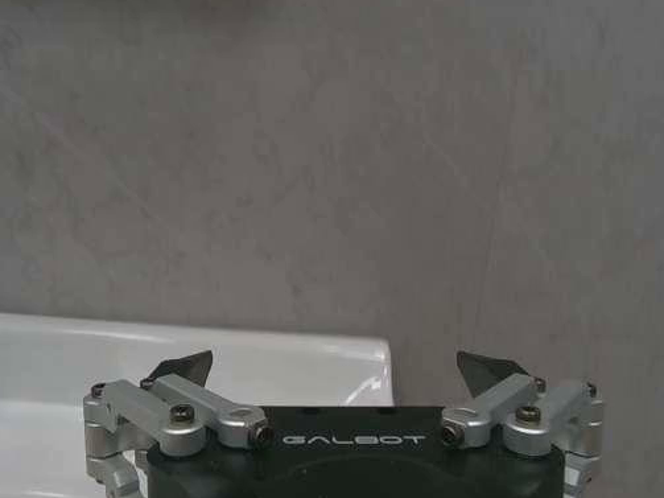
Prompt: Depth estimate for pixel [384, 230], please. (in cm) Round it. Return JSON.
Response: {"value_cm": 42}

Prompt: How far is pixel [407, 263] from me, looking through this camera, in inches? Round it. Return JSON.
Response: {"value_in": 17}

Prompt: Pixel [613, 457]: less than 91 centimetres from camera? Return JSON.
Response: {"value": true}

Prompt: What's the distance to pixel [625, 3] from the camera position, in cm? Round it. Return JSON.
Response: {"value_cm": 38}

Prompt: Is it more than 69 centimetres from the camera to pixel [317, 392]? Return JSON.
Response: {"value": false}

